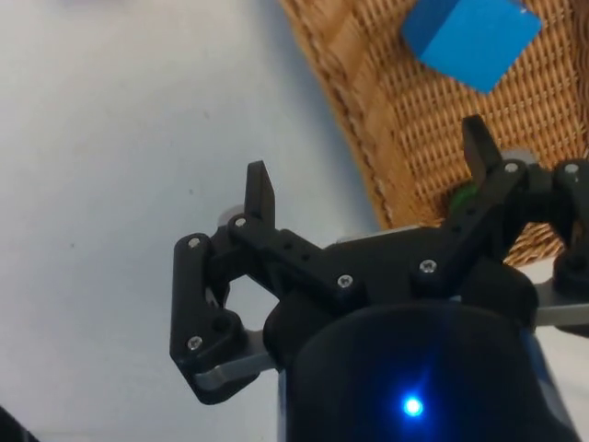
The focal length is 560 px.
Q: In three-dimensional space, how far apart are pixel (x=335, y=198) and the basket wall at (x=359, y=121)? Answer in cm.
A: 11.7 cm.
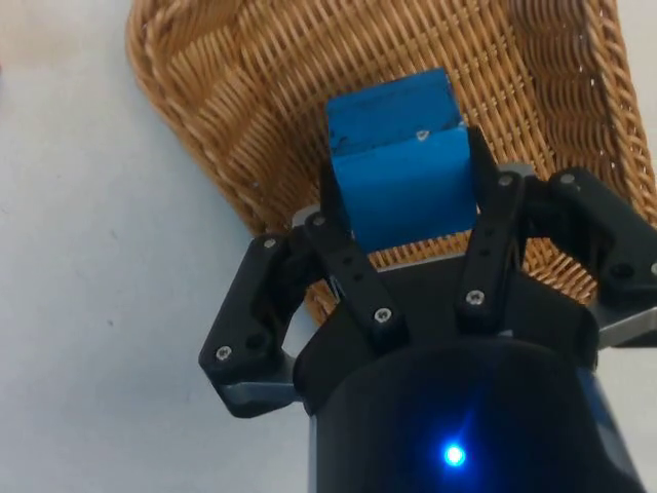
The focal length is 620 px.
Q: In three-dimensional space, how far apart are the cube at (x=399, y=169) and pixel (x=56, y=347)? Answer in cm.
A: 30.6 cm.
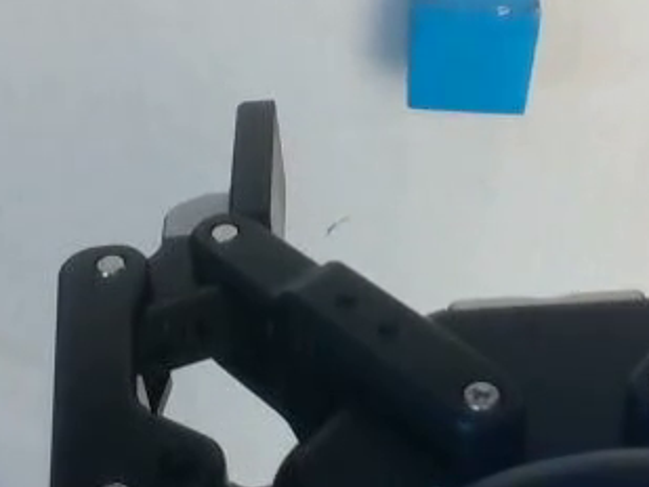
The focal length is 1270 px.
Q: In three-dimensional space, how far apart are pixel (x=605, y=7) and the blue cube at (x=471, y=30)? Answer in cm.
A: 8.1 cm.
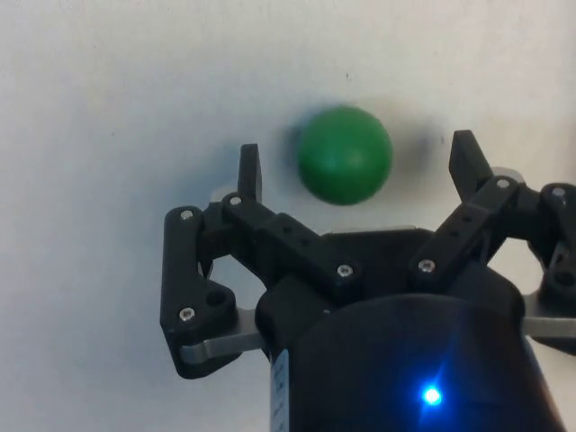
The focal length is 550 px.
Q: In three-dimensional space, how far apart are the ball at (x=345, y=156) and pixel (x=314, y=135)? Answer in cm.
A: 1.7 cm.
